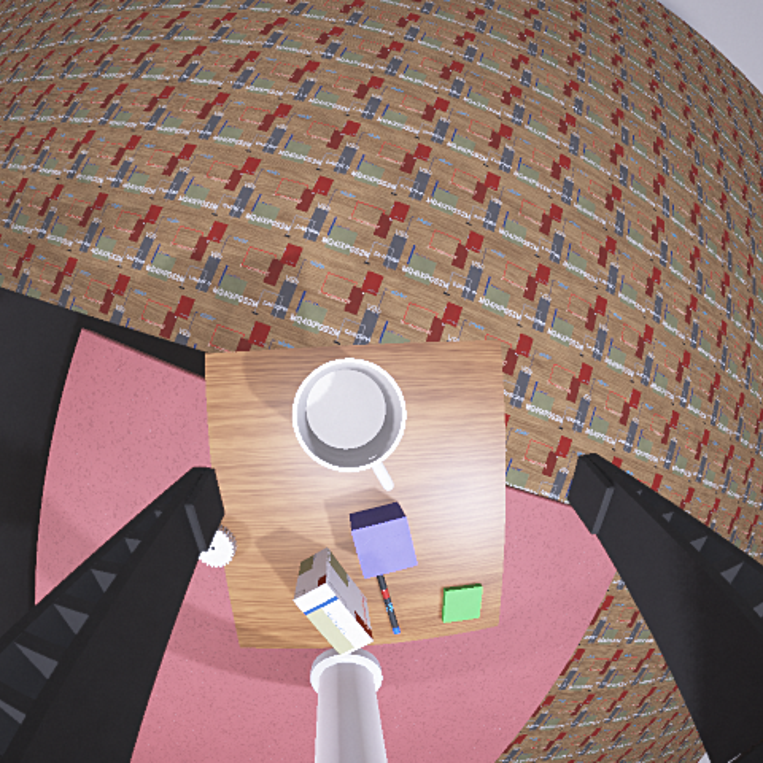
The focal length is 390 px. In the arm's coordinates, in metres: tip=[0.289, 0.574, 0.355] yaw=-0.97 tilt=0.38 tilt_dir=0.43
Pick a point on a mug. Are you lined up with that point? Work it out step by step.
Mug: pixel (350, 417)
Spot straight below the gripper: (351, 415)
Offset right in the image ~ -0.002 m
Offset up in the image ~ -0.002 m
Image right, in the arm's axes = (cos(yaw), sin(yaw)) = (cos(-0.97), sin(-0.97)) = (0.565, -0.825)
Image up, in the arm's axes = (-sin(yaw), cos(yaw)) = (0.825, 0.565)
Move = offset right * image right + offset up * image up = -0.002 * (0.565, -0.825) + (-0.002) * (0.825, 0.565) = (-0.003, 0.001) m
New position = tip + move = (0.289, 0.574) + (-0.003, 0.001) = (0.286, 0.575) m
Distance to move = sqrt((-0.003)**2 + 0.001**2) = 0.003 m
Lined up (within 0.02 m)? 0.003 < 0.02, so yes
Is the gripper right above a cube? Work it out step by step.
Cube: pixel (382, 539)
Spot straight below the gripper: (351, 415)
Offset right in the image ~ 0.025 m
Offset up in the image ~ -0.121 m
Image right, in the arm's axes = (cos(yaw), sin(yaw)) = (cos(-0.97), sin(-0.97)) = (0.565, -0.825)
Image up, in the arm's axes = (-sin(yaw), cos(yaw)) = (0.825, 0.565)
Move = offset right * image right + offset up * image up = 0.025 * (0.565, -0.825) + (-0.121) * (0.825, 0.565) = (-0.086, -0.089) m
New position = tip + move = (0.289, 0.574) + (-0.086, -0.089) = (0.203, 0.485) m
Distance to move = sqrt((-0.086)**2 + (-0.089)**2) = 0.124 m
Lined up (within 0.02 m)? 0.124 >= 0.02, so no
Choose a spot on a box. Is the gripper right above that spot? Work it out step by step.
Box: pixel (333, 603)
Spot straight below the gripper: (351, 415)
Offset right in the image ~ -0.025 m
Offset up in the image ~ -0.172 m
Image right, in the arm's axes = (cos(yaw), sin(yaw)) = (cos(-0.97), sin(-0.97)) = (0.565, -0.825)
Image up, in the arm's axes = (-sin(yaw), cos(yaw)) = (0.825, 0.565)
Move = offset right * image right + offset up * image up = -0.025 * (0.565, -0.825) + (-0.172) * (0.825, 0.565) = (-0.156, -0.077) m
New position = tip + move = (0.289, 0.574) + (-0.156, -0.077) = (0.133, 0.497) m
Distance to move = sqrt((-0.156)**2 + (-0.077)**2) = 0.174 m
Lined up (within 0.02 m)? 0.174 >= 0.02, so no
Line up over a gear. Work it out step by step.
Gear: pixel (220, 549)
Spot straight below the gripper: (351, 415)
Offset right in the image ~ -0.149 m
Offset up in the image ~ -0.147 m
Image right, in the arm's axes = (cos(yaw), sin(yaw)) = (cos(-0.97), sin(-0.97)) = (0.565, -0.825)
Image up, in the arm's axes = (-sin(yaw), cos(yaw)) = (0.825, 0.565)
Move = offset right * image right + offset up * image up = -0.149 * (0.565, -0.825) + (-0.147) * (0.825, 0.565) = (-0.205, 0.040) m
New position = tip + move = (0.289, 0.574) + (-0.205, 0.040) = (0.084, 0.614) m
Distance to move = sqrt((-0.205)**2 + 0.040**2) = 0.209 m
Lined up before the move (within 0.02 m)? 0.209 >= 0.02, so no
